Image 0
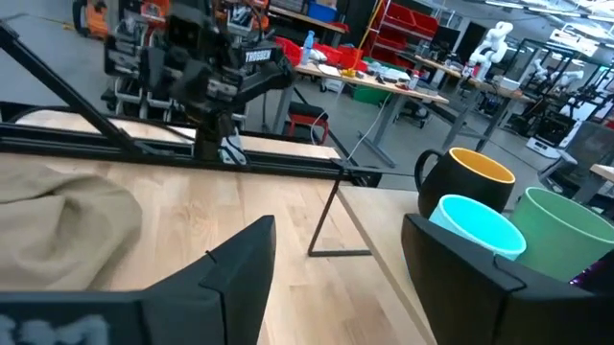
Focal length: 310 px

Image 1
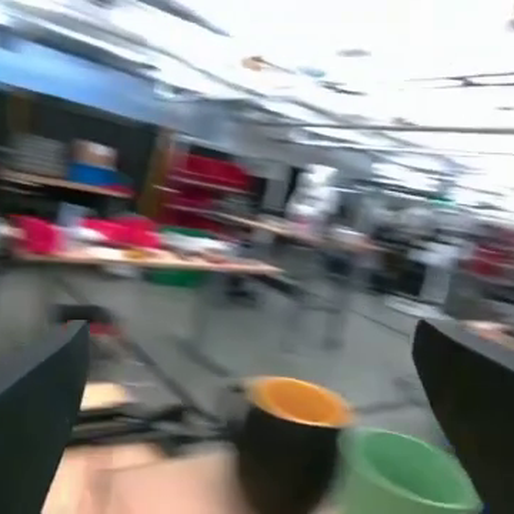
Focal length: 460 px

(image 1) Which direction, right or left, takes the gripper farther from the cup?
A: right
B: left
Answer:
B: left
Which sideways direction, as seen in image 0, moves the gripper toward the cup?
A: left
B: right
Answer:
B: right
